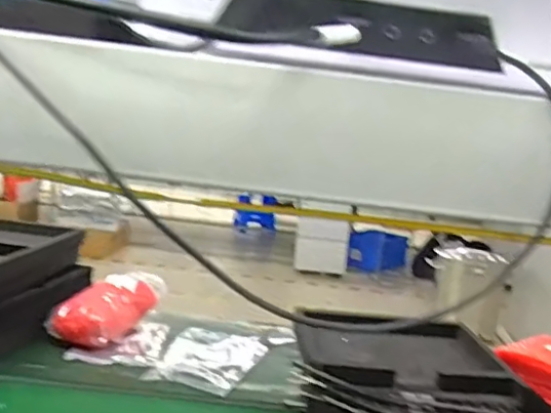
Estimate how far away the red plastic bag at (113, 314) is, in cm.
112.1
